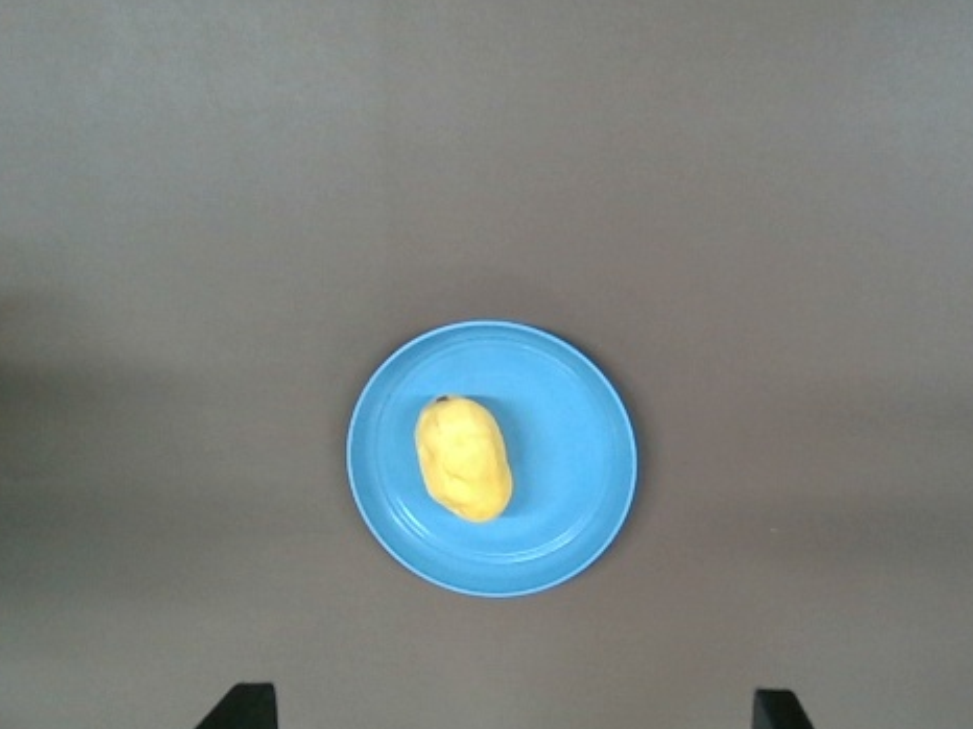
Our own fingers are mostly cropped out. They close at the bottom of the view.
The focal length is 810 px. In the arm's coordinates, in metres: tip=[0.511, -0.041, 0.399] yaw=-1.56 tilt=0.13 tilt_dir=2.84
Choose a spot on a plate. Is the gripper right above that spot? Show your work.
Plate: pixel (562, 418)
Where the gripper would land: (576, 362)
Gap right in the picture: about -0.010 m
Gap up in the picture: about -0.041 m
Picture right, in the arm's axes = (cos(yaw), sin(yaw)) = (cos(-1.56), sin(-1.56)) = (0.011, -1.000)
Picture up, in the arm's axes = (-sin(yaw), cos(yaw)) = (1.000, 0.011)
Move = gap right * picture right + gap up * picture up = -0.010 * (0.011, -1.000) + (-0.041) * (1.000, 0.011) = (-0.041, 0.010) m
Target = tip + move = (0.511, -0.041) + (-0.041, 0.010) = (0.470, -0.031) m
Length of the move = sqrt((-0.041)^2 + 0.010^2) = 0.042 m
Lined up (within 0.02 m)? 0.042 >= 0.02, so no
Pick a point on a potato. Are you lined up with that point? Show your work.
Potato: pixel (460, 445)
Where the gripper would land: (576, 362)
Gap right in the picture: about -0.072 m
Gap up in the picture: about -0.045 m
Picture right, in the arm's axes = (cos(yaw), sin(yaw)) = (cos(-1.56), sin(-1.56)) = (0.011, -1.000)
Picture up, in the arm's axes = (-sin(yaw), cos(yaw)) = (1.000, 0.011)
Move = gap right * picture right + gap up * picture up = -0.072 * (0.011, -1.000) + (-0.045) * (1.000, 0.011) = (-0.046, 0.072) m
Target = tip + move = (0.511, -0.041) + (-0.046, 0.072) = (0.465, 0.031) m
Length of the move = sqrt((-0.046)^2 + 0.072^2) = 0.085 m
Lined up (within 0.02 m)? 0.085 >= 0.02, so no
